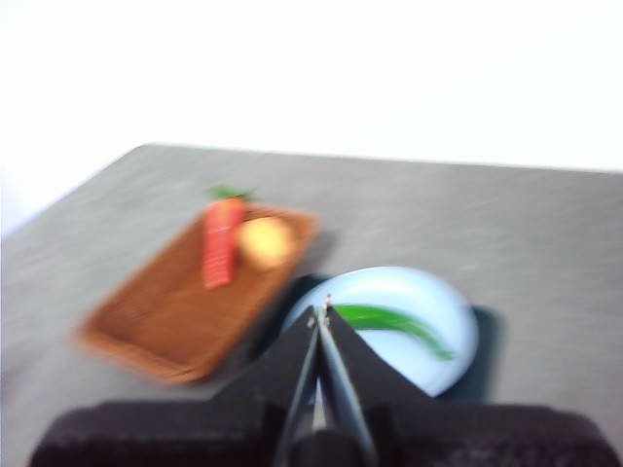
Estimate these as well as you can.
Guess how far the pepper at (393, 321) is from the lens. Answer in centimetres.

49.2 centimetres

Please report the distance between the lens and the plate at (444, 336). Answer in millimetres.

483 millimetres

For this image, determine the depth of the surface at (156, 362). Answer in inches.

18.0 inches

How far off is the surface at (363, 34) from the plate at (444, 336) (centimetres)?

48.6 centimetres

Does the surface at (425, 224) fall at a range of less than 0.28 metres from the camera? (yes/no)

No

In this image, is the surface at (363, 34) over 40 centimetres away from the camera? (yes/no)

Yes

